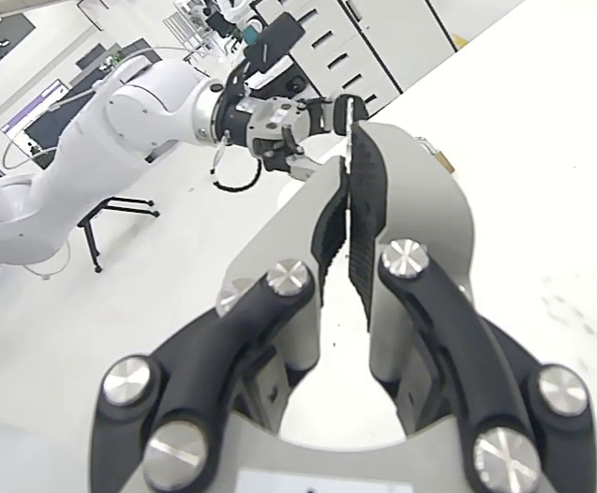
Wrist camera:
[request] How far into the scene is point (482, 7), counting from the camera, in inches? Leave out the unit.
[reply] 98.6
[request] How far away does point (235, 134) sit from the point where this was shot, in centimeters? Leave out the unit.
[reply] 47.3
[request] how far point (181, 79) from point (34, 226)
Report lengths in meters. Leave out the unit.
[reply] 0.290
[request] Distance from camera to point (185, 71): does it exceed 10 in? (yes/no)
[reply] Yes
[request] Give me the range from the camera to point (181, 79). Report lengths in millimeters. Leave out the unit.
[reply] 485
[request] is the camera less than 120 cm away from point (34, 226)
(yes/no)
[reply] Yes
